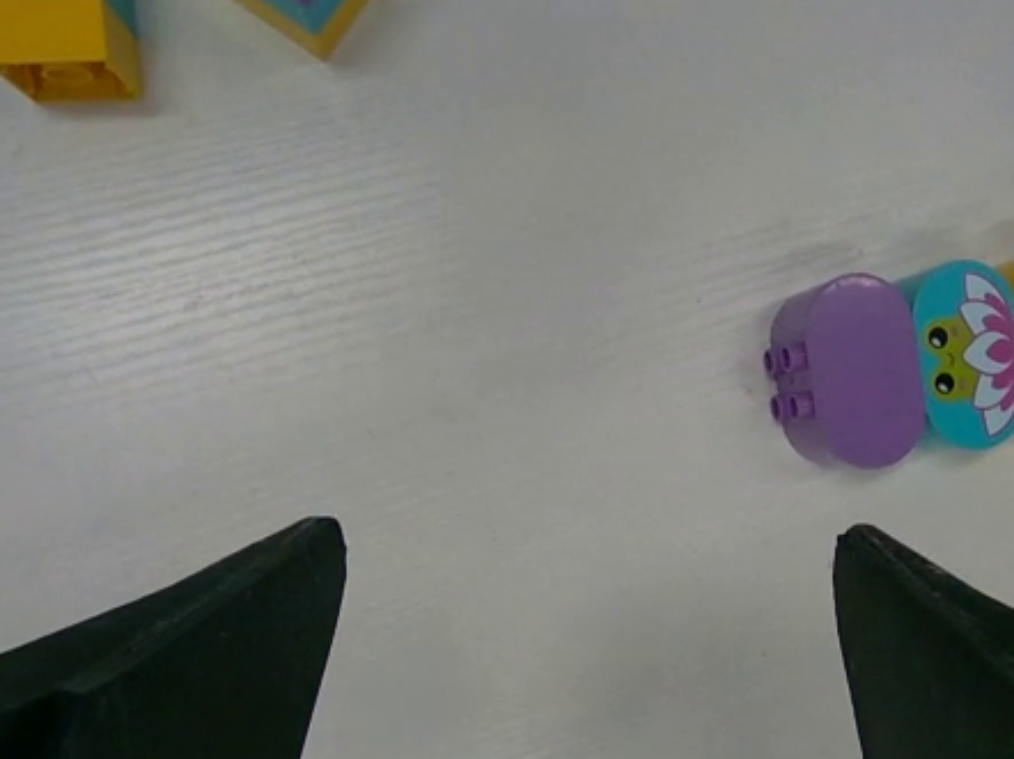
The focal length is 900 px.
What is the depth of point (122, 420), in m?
0.275
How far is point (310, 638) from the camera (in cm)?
13.5
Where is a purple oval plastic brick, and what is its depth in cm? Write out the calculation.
Pixel: (856, 384)
Edges: (839, 279), (853, 464)
Apparent span = √((853 - 839)² + (464 - 279)²) = 186 px
Actual span ≈ 5.9 cm
Depth = focal length × actual span / apparent span = 900 × 5.9 / 186 = 28.5 cm
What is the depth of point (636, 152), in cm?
30.5
